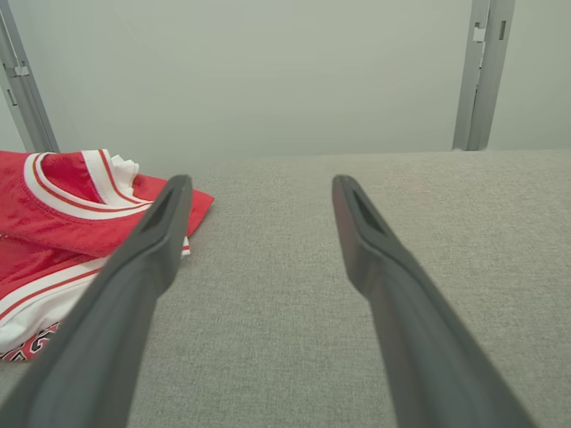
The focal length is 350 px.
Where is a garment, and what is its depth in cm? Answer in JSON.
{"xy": [58, 208], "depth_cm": 29.8}
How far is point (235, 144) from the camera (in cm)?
83.7
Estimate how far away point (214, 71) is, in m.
0.77
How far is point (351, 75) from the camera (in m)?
0.73
